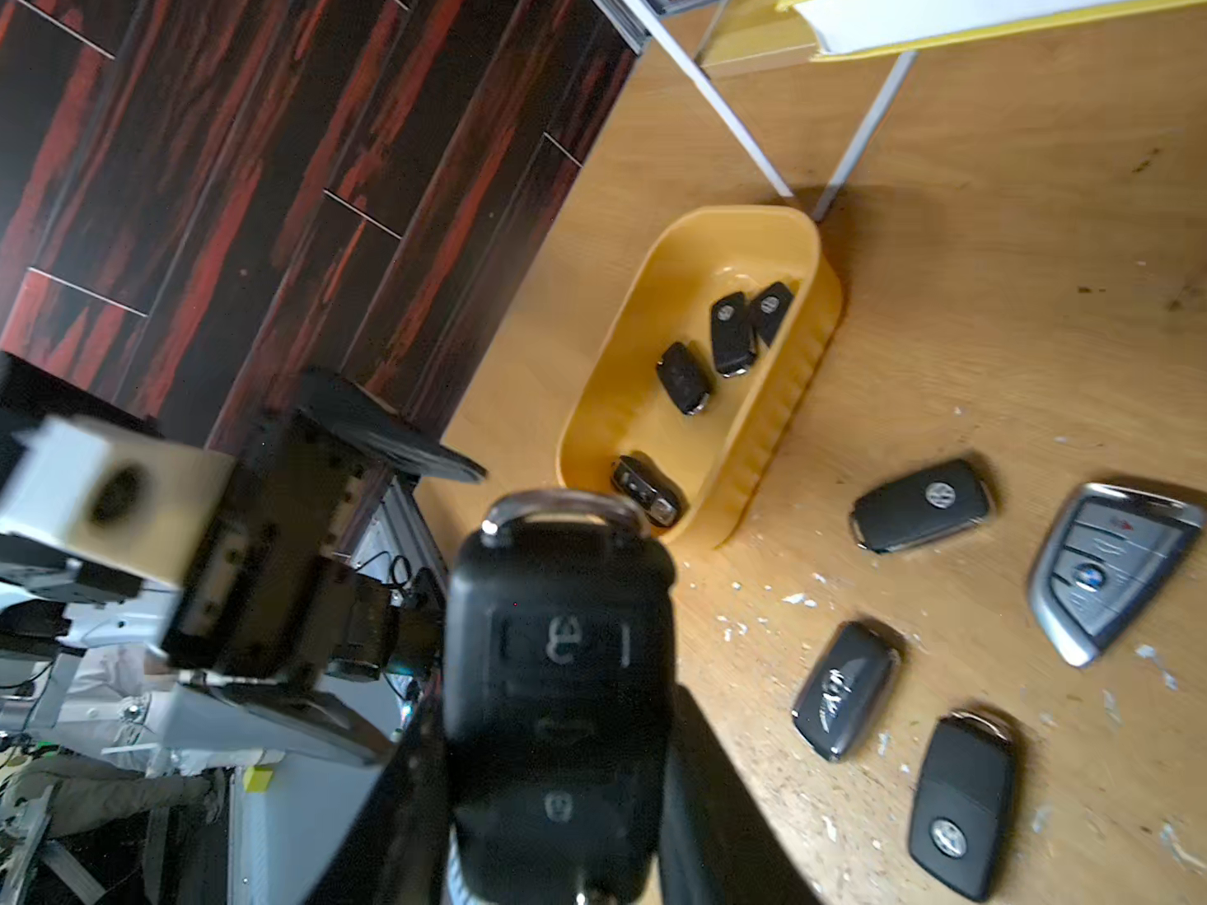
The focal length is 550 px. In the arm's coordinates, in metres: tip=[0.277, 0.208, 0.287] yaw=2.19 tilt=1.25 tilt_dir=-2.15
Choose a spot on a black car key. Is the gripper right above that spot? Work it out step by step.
Black car key: at (962, 810)
Where the gripper would land: (987, 789)
Gap right in the image ≈ -0.013 m
Gap up in the image ≈ -0.007 m
Image right, in the arm's axes = (cos(yaw), sin(yaw)) = (cos(2.19), sin(2.19)) = (-0.580, 0.814)
Image up, in the arm's axes = (-sin(yaw), cos(yaw)) = (-0.814, -0.580)
Move = gap right × image right + gap up × image up = -0.013 × (-0.580, 0.814) + (-0.007) × (-0.814, -0.580) = (0.013, -0.007) m
Target = tip + move = (0.277, 0.208) + (0.013, -0.007) = (0.290, 0.201) m
Distance to move = √(0.013² + (-0.007)²) = 0.015 m
Lined up (within 0.02 m)? 0.015 < 0.02, so yes
